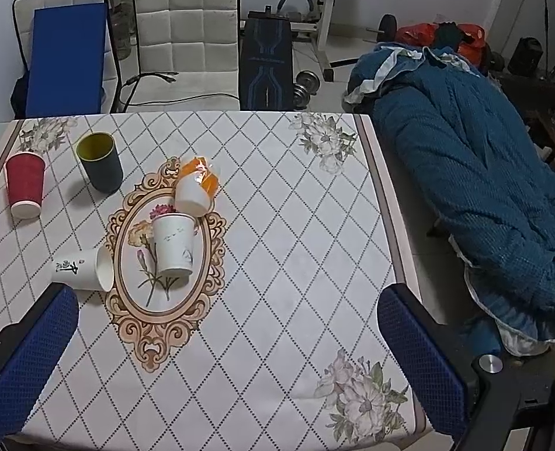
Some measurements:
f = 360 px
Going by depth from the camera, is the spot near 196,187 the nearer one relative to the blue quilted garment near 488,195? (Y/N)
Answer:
Y.
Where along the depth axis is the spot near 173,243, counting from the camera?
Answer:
About 531 mm from the camera.
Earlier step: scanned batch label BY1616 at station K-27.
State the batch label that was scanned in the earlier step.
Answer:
Batch label BY1616
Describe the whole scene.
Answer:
A table with a patterned cloth holds several cups, mostly towards the left side, and two gripper fingers reach in from the lower corners. Chairs and what looks like exercise equipment stand behind the table, and a large bluish cover is bunched up on the right.
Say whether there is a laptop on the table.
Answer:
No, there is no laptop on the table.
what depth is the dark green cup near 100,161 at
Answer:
Around 546 mm.
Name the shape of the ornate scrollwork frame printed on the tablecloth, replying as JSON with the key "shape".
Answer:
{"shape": "oval"}
